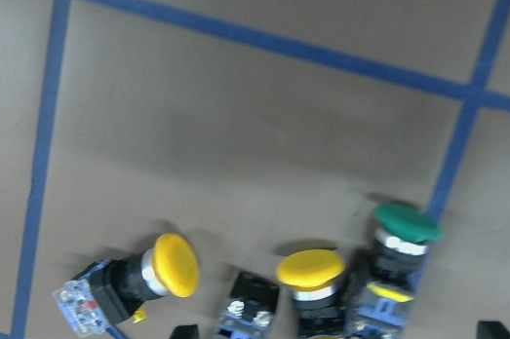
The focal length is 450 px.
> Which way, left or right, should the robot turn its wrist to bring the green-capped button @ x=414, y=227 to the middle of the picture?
Right
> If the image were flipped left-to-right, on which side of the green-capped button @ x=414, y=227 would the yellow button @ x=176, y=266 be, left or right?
Right
